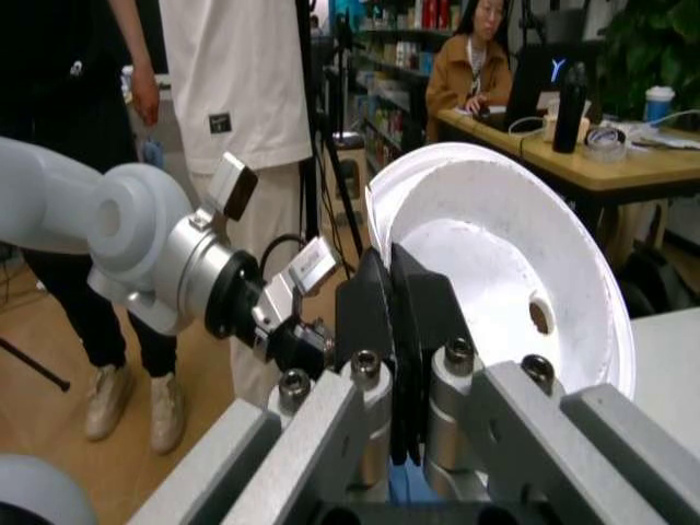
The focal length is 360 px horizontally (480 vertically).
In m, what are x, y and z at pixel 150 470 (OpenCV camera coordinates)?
(-0.627, 0.483, 1.113)

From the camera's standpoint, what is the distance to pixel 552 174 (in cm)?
115.0

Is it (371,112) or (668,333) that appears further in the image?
(371,112)

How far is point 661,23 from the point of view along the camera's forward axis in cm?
188.2

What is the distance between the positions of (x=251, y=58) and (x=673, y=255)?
2762mm

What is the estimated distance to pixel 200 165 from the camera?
84.4cm

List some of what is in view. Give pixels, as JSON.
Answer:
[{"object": "lid", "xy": [503, 264]}]

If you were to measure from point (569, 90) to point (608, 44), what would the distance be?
1.47 m

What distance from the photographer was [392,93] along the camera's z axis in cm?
311.0

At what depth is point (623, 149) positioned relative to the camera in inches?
44.24

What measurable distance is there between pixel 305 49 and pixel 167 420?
3.170 feet

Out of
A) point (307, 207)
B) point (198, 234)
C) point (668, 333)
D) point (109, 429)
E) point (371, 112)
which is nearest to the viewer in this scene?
point (198, 234)

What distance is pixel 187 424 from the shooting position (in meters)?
1.26

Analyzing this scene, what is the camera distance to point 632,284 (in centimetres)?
165.9

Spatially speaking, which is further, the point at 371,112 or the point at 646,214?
the point at 371,112

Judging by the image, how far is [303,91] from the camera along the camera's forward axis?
0.84 meters

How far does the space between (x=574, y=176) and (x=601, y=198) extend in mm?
85

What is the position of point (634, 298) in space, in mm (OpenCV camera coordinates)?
(1328, 107, 1633)
